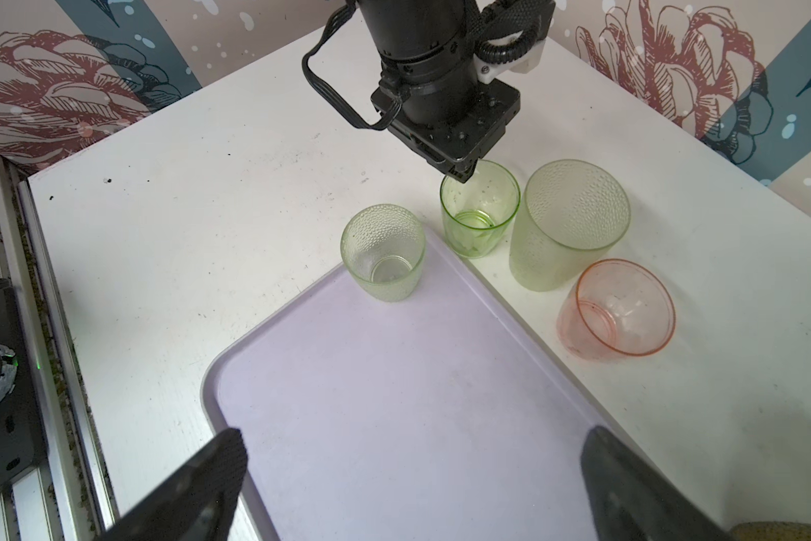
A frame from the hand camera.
Q1. How far is the pale lavender plastic tray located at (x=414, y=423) in front of your fingers, counting only the gripper's forward direction?
A1. Projected onto the approach axis, the distance from the fingertips to the pale lavender plastic tray comes to 5.7 inches.

Q2. Measure the gap from the fingertips to the low pink translucent tumbler.
A2. Distance from the claw tips to the low pink translucent tumbler is estimated at 12.0 inches.

